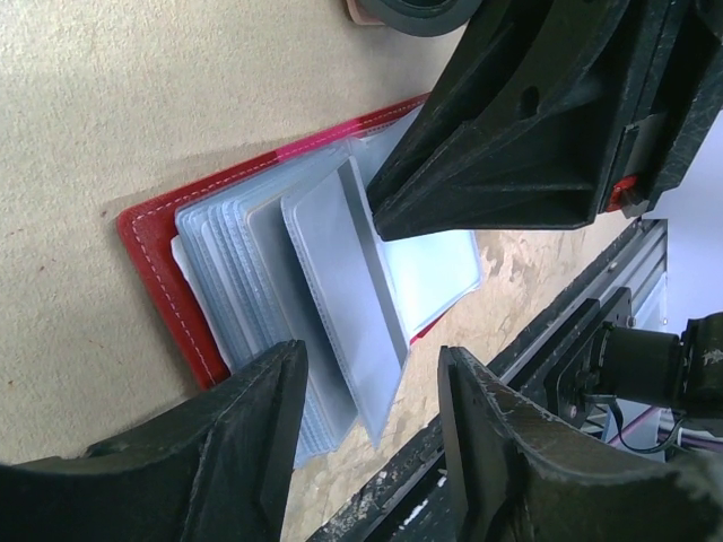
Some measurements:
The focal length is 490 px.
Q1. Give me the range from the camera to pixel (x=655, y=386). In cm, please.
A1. 37.3

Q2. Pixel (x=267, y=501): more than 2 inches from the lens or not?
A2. yes

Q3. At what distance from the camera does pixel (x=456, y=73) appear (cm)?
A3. 15.9

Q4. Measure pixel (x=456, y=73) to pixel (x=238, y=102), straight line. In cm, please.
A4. 7.1

